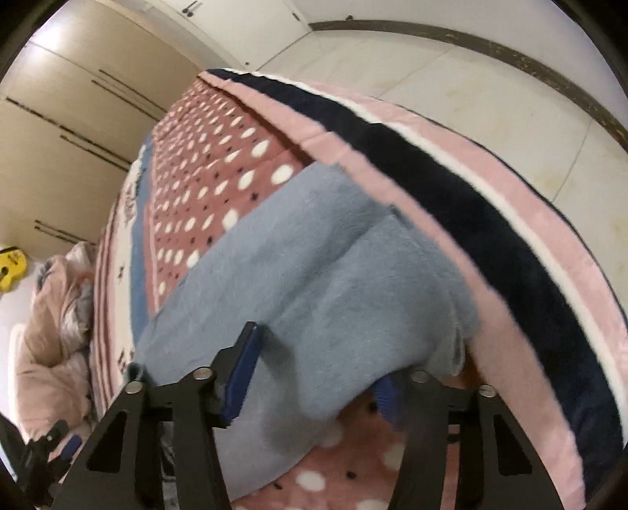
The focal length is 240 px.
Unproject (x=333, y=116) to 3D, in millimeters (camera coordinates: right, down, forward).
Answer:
(23, -135, 185)

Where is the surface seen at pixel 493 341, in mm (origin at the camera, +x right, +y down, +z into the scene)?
(83, 33, 82)

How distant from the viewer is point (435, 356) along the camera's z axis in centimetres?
8.7

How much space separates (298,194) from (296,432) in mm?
148

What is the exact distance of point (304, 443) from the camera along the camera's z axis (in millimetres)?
112

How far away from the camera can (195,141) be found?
35.0 cm

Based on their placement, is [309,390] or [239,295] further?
[239,295]

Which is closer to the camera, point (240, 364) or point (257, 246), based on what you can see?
point (240, 364)

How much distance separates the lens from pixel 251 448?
12.4 centimetres

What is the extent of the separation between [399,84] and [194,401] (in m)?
1.226

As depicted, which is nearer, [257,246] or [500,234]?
[500,234]

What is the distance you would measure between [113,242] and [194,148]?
1.616ft

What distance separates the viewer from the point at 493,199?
0.100 m

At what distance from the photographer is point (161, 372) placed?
0.609 feet

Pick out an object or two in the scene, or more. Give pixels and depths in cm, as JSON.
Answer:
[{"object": "pants", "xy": [306, 282], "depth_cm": 13.1}]

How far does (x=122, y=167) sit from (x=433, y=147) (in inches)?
75.33

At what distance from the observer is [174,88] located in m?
1.086

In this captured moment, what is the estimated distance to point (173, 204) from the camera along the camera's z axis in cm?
31.5
